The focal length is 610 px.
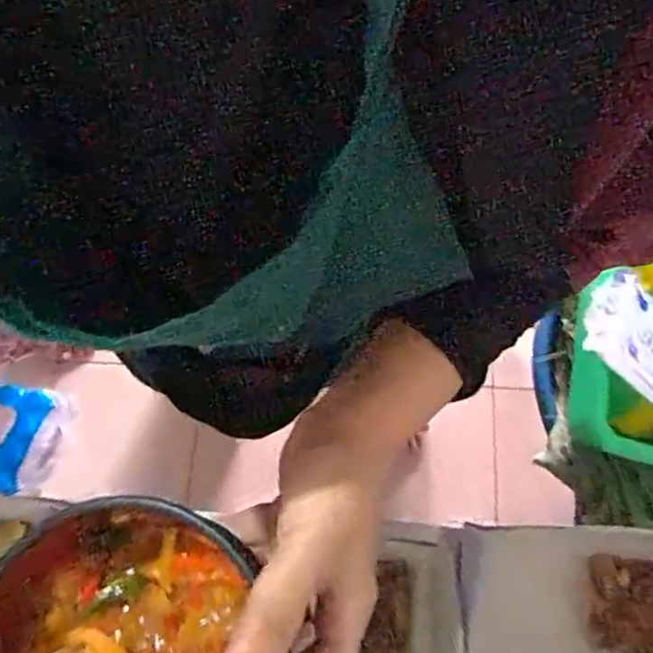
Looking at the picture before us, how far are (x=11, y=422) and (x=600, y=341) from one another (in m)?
0.957

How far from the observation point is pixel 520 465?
3.594ft

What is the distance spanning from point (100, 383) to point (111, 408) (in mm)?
55

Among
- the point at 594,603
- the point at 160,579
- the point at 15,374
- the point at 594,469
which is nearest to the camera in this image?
the point at 160,579

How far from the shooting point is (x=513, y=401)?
3.652ft

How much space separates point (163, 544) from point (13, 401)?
0.920 meters

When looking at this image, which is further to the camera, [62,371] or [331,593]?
[62,371]

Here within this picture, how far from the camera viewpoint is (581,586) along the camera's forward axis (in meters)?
0.440

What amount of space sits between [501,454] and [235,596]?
914 millimetres

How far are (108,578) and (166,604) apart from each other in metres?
0.031

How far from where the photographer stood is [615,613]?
436mm

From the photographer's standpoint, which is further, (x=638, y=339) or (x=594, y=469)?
(x=594, y=469)

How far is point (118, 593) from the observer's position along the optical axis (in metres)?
0.310

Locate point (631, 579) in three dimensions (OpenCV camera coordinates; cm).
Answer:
(21.1, 17.1, 43.9)

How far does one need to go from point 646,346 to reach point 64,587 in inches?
19.84

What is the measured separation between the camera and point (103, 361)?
4.227ft

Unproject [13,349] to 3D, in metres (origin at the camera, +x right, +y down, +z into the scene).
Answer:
(-0.520, 0.032, 1.031)

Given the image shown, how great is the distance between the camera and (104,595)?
1.007ft

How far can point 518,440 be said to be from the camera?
43.67 inches

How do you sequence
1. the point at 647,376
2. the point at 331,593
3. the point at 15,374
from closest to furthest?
1. the point at 331,593
2. the point at 647,376
3. the point at 15,374

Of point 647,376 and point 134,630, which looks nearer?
point 134,630

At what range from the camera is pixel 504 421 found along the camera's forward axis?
112.3cm

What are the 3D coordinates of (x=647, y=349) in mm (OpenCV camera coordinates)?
(296, 19, 559)
